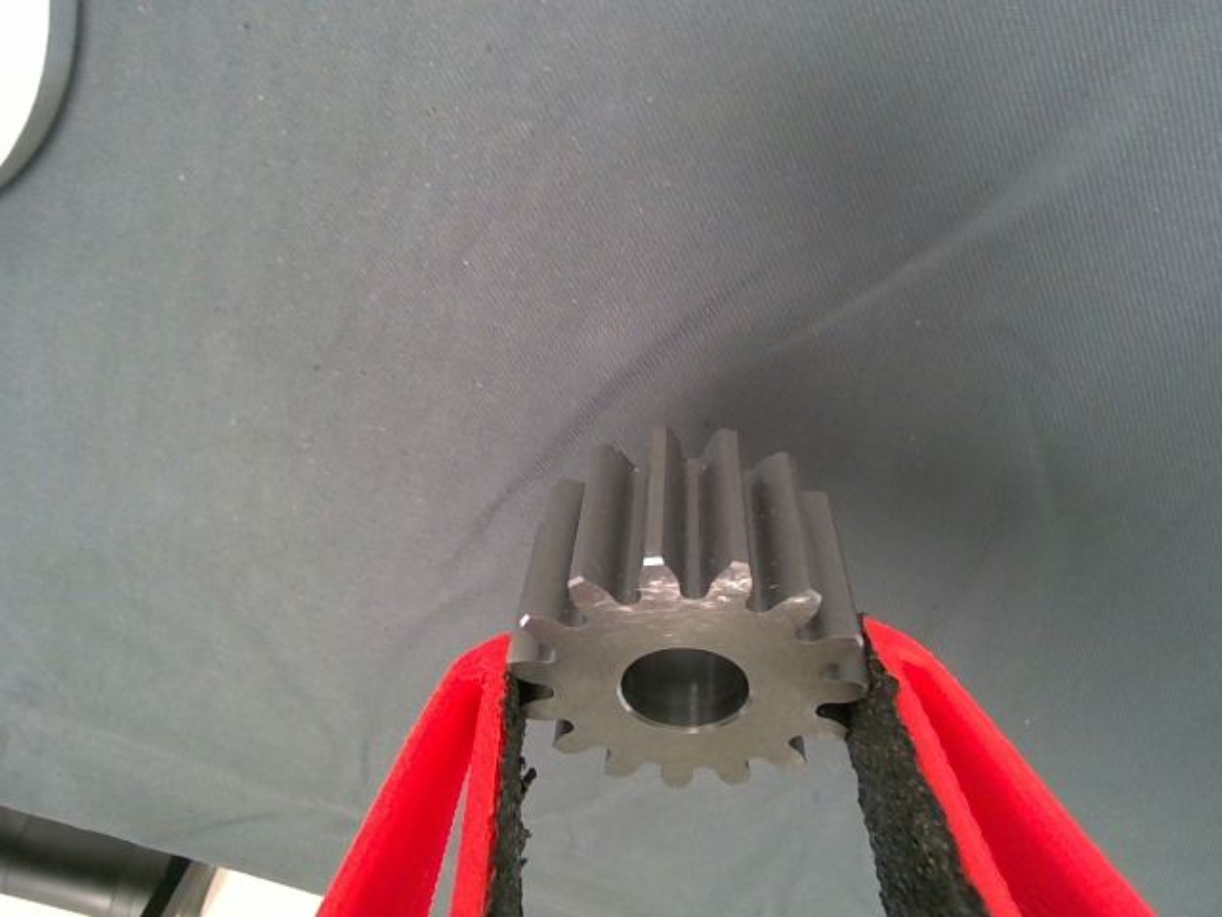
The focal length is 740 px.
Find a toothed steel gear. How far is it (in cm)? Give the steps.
Location: (690, 635)
Edges: (510, 655), (843, 569)
Apparent span = √((843 - 510)² + (655 - 569)²) = 344 px
True span ≈ 4.0 cm
Distance = focal length · true span / apparent span = 740 · 4.0 / 344 = 8.6 cm
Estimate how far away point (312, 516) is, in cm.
19.8
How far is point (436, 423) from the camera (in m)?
0.181
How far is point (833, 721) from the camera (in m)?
0.089
